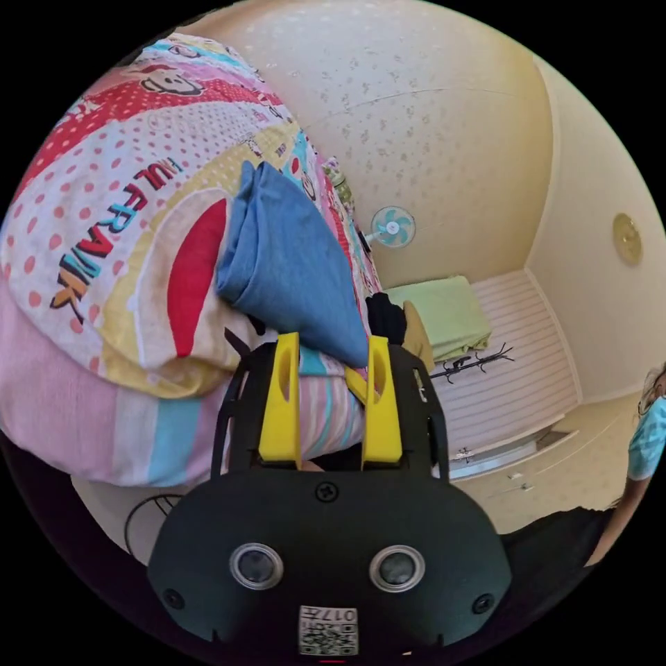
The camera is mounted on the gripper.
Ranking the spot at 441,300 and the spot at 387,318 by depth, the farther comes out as the spot at 441,300.
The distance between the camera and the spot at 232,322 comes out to 144mm.
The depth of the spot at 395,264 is 2100mm.
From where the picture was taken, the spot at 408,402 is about 79mm away.
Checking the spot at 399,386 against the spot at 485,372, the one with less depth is the spot at 399,386.
